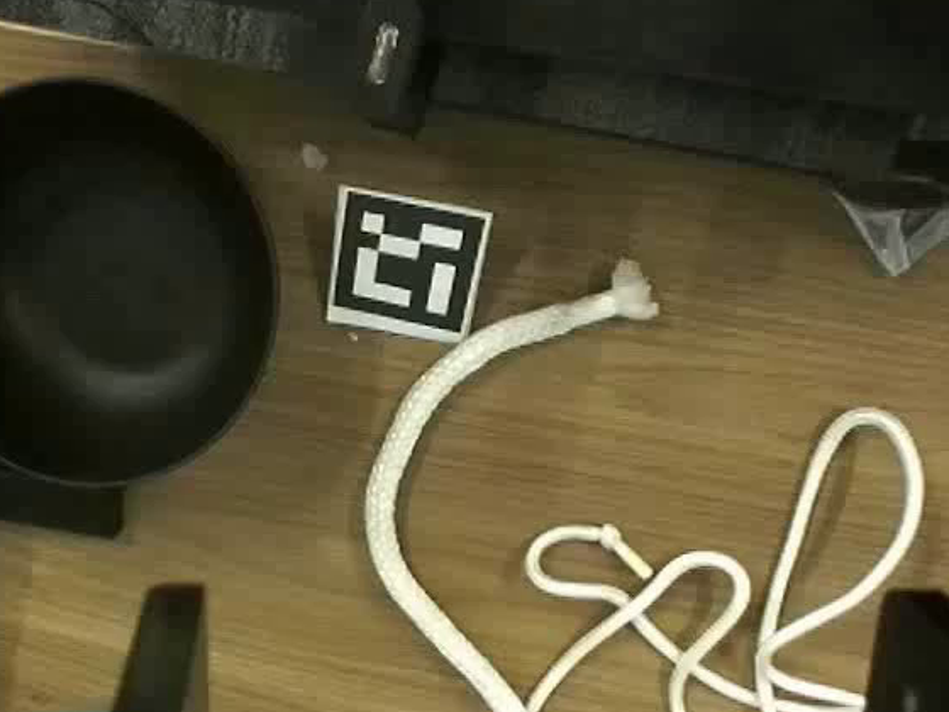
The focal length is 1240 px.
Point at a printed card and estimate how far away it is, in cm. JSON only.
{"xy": [407, 263], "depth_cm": 54.4}
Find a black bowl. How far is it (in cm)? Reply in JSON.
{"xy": [82, 275], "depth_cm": 58.2}
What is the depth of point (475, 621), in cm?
60.8
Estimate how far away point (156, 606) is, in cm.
15.0
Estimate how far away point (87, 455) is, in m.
0.56
